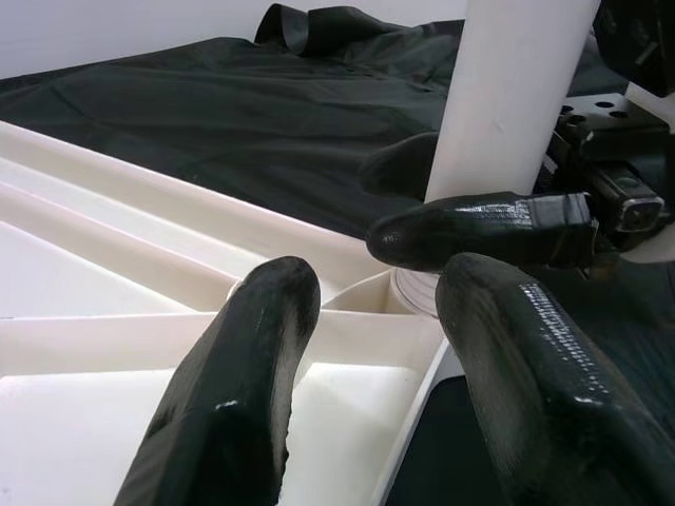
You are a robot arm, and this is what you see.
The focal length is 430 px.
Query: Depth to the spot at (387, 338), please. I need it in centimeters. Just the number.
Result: 17.8
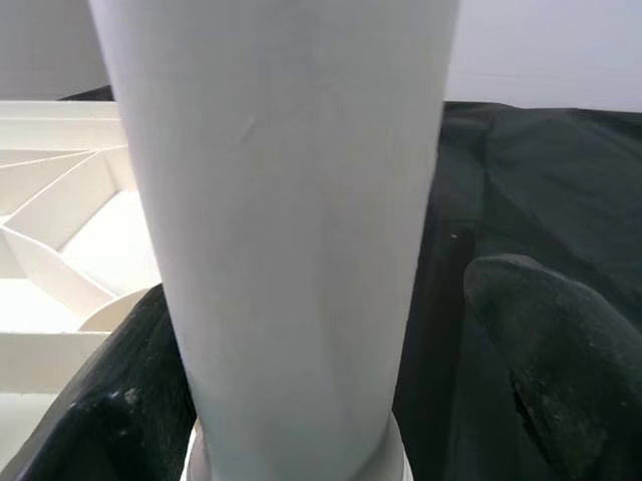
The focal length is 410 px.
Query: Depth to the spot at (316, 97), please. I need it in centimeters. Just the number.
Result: 4.4
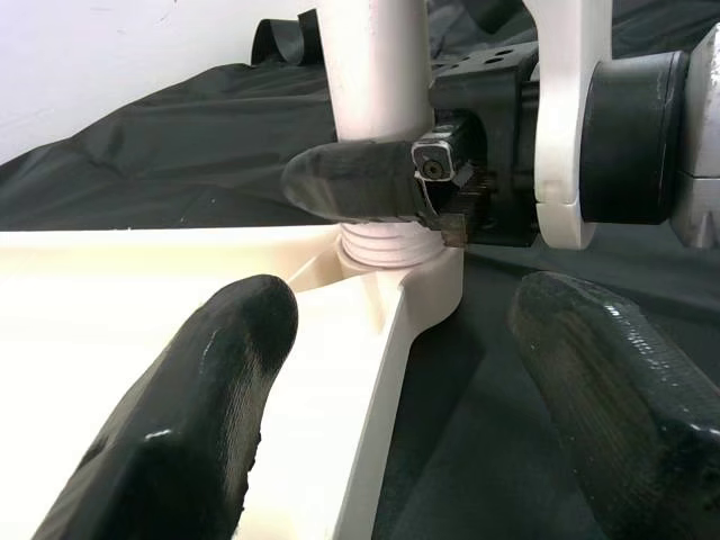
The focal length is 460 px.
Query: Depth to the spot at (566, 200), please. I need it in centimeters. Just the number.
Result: 12.2
